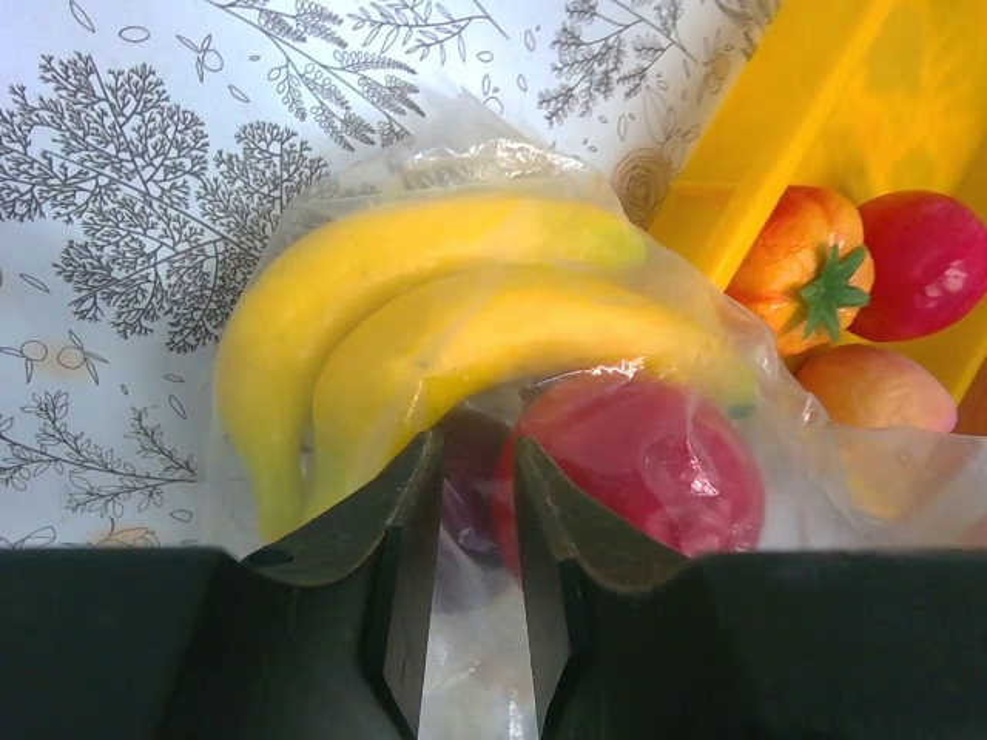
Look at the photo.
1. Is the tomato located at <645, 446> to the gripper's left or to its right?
To center on the tomato located at <645, 446>, the arm must translate right.
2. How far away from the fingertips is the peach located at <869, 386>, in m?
From the end effector fingertips to the peach located at <869, 386> it is 0.266 m.
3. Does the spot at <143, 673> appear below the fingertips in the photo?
Yes.
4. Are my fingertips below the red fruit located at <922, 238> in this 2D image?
Yes.
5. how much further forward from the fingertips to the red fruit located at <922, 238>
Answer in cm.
The approach-axis offset between the TCP and the red fruit located at <922, 238> is 15.8 cm.
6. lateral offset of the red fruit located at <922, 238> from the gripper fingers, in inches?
The lateral offset of the red fruit located at <922, 238> from the gripper fingertips is 8.5 in right.
